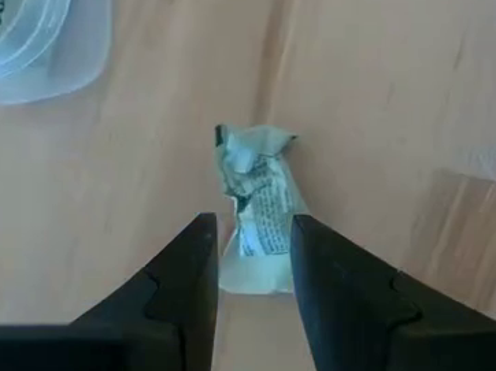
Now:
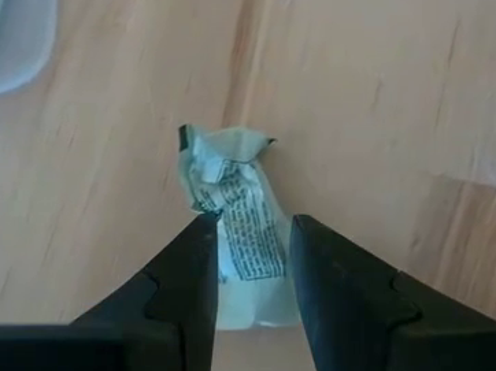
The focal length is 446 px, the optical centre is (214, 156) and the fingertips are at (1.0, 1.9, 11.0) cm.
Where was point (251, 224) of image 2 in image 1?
[275, 208]
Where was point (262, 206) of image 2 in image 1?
[284, 193]
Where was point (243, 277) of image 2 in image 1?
[267, 252]
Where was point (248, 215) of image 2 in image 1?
[272, 201]
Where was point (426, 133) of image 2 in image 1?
[431, 132]
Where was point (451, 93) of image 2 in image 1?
[456, 96]
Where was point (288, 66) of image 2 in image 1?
[311, 70]
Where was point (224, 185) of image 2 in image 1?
[252, 175]
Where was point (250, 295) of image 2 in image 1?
[272, 267]
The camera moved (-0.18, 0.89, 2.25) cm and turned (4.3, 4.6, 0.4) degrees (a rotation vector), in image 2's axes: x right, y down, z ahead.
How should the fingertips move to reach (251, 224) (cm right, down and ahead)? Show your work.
Match in image 1: (275, 208)
Lens distortion: small
Corrected for the turn = (275, 208) rotated by (-4.3, -4.6, -0.4) degrees = (240, 241)
Shift in y = 241 − 224 = 17 px
Pixels from centre = 241 − 156 = 85 px
Depth = (focal length × move down − pixels from centre × move ahead) / shift = (446 × 0.89 − 85 × 2.25) / 17 = (396.94 − 191.25) / 17 = 205.69 / 17 = 12.1 cm
Right of the camera = (x − centre x) × depth / focal length = (251 − 214) × 12.1 / 446 = 1.0 cm
Down from the camera = (y − centre y) × depth / focal length = (224 − 156) × 12.1 / 446 = 1.8 cm
From the fingertips = (right, down, depth) − fingertips = (1.0, 1.8, 12.1) − (1.0, 1.9, 11.0) = (0.0, -0.1, 1.1) cm
Would closing now pinch that exact spot? maybe
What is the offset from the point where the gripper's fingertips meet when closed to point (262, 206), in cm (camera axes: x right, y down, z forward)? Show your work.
Match in image 1: (284, 193)
Lens distortion: small
Corrected for the turn = (284, 193) rotated by (-4.3, -4.6, -0.4) degrees = (249, 226)
Shift in y = 226 − 206 = 20 px
Pixels from centre = 226 − 156 = 70 px
Depth = (focal length × move down − pixels from centre × move ahead) / shift = (446 × 0.89 − 70 × 2.25) / 20 = (396.94 − 157.5) / 20 = 239.44 / 20 = 12.0 cm
Right of the camera = (x − centre x) × depth / focal length = (262 − 214) × 12.0 / 446 = 1.3 cm
Down from the camera = (y − centre y) × depth / focal length = (206 − 156) × 12.0 / 446 = 1.3 cm
From the fingertips = (right, down, depth) − fingertips = (1.3, 1.3, 12.0) − (1.0, 1.9, 11.0) = (0.3, -0.6, 1.0) cm
Would closing now pinch that exact spot? maybe
